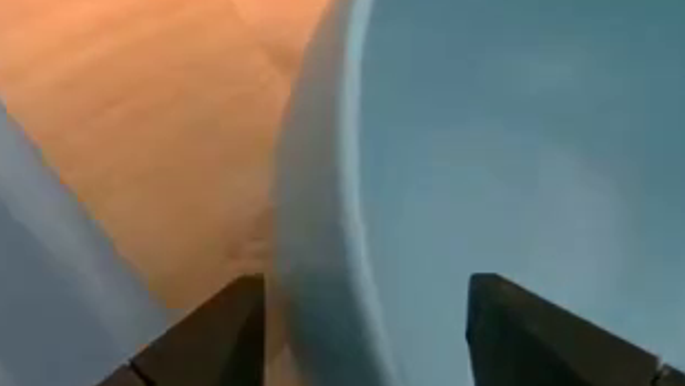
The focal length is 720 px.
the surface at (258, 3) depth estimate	16.6 cm
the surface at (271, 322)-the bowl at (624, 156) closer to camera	the surface at (271, 322)
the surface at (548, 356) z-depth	8.0 cm
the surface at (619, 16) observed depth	16.4 cm
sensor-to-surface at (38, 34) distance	13.4 cm
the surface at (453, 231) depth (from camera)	16.0 cm
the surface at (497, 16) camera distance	15.5 cm
